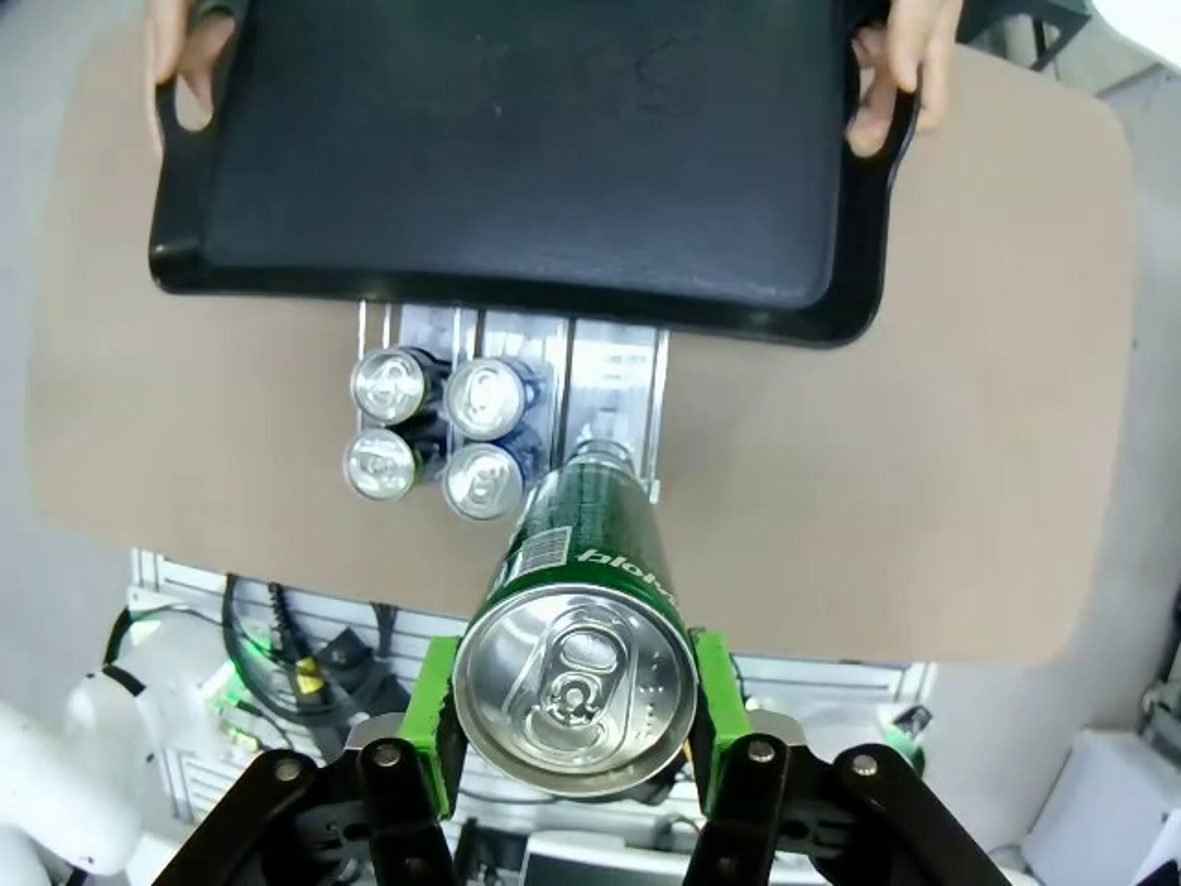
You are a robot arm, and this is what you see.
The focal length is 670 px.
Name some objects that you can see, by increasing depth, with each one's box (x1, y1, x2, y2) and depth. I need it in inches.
1. silver beverage can: [445, 358, 541, 441], 16.3 in
2. silver beverage can: [441, 426, 543, 521], 16.7 in
3. silver beverage can: [351, 347, 450, 426], 17.1 in
4. silver beverage can: [343, 428, 441, 500], 17.5 in

